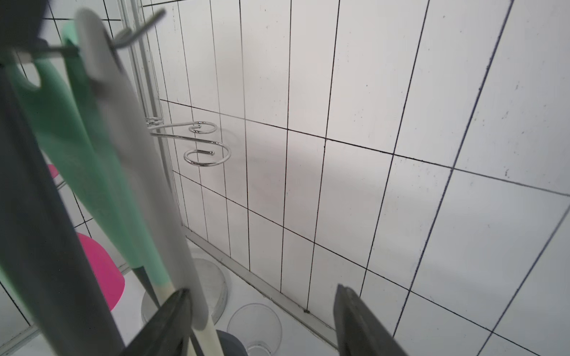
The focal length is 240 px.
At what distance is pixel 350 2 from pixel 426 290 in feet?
1.022

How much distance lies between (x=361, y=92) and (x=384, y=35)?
0.053 m

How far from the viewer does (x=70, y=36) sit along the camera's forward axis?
0.228 feet

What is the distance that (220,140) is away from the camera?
1.383ft

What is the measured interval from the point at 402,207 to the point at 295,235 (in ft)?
0.559

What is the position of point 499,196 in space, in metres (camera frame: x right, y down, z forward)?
(0.189, 0.014, 0.237)

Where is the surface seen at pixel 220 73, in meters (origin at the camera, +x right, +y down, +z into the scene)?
(-0.102, -0.152, 0.362)

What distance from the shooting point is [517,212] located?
0.771ft

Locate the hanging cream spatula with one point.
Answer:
(205,337)

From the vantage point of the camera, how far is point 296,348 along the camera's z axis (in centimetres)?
38.8

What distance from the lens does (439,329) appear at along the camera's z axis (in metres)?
0.324

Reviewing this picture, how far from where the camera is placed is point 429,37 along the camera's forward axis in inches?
8.50

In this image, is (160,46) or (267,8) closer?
(267,8)

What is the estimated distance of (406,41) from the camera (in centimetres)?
22.6

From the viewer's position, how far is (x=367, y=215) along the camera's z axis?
31.8 cm

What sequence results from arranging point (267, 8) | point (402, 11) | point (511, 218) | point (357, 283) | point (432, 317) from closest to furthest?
point (402, 11) < point (511, 218) < point (267, 8) < point (432, 317) < point (357, 283)

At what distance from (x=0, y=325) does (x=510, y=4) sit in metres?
0.776

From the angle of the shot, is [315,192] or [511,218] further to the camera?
[315,192]
